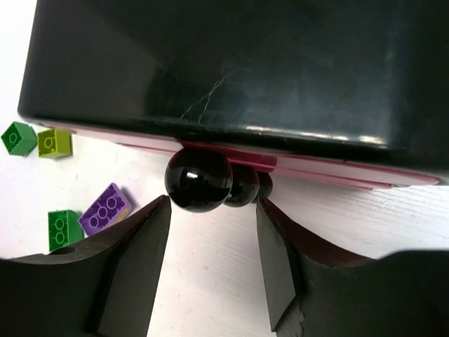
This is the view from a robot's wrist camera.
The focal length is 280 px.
1. How much is the width of the green lego near (x=19, y=140)? Round it.
4 cm.
2. What's the depth to the green lego near (x=19, y=140)? Round it.
36 cm.
3. Of the knob near (x=198, y=175) and the purple lego near (x=111, y=207), which lies nearer to the camera?
The knob.
